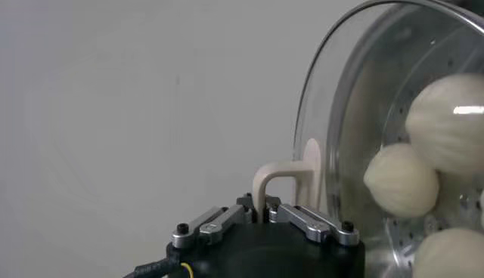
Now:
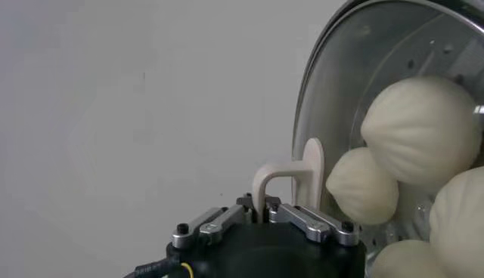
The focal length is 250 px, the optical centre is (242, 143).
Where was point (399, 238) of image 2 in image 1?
[440, 228]
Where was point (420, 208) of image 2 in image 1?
[462, 198]
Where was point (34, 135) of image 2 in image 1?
[75, 137]
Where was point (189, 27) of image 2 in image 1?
[219, 33]
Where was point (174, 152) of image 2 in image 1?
[205, 152]
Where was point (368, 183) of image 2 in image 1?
[408, 176]
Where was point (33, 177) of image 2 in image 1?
[74, 176]
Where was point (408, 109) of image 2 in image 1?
[455, 104]
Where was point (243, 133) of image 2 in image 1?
[270, 133]
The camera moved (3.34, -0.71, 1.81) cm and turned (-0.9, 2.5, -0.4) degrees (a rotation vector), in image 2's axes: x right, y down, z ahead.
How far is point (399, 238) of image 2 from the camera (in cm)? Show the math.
Match in image 1: (440, 228)
Lens distortion: small
Corrected for the turn = (440, 228) rotated by (0.9, -2.5, 0.4) degrees = (421, 222)
Parallax in x = 421 - 399 = 22 px
Pixels from centre = 421 - 242 = 179 px
Depth = (focal length * move right - pixels from centre * move ahead) / parallax = (250 * 3.34 - 179 * 1.81) / 22 = (835 - 323.99) / 22 = 511.01 / 22 = 23.2 cm
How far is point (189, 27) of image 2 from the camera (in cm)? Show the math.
Match in image 1: (219, 33)
Lens distortion: small
Corrected for the turn = (219, 33) rotated by (0.9, -2.5, 0.4) degrees = (209, 28)
Parallax in x = 209 - 189 = 20 px
Pixels from centre = 209 - 242 = -33 px
Depth = (focal length * move right - pixels from centre * move ahead) / parallax = (250 * 3.34 - (-33) * 1.81) / 20 = (835 - (-59.73)) / 20 = 894.73 / 20 = 44.7 cm
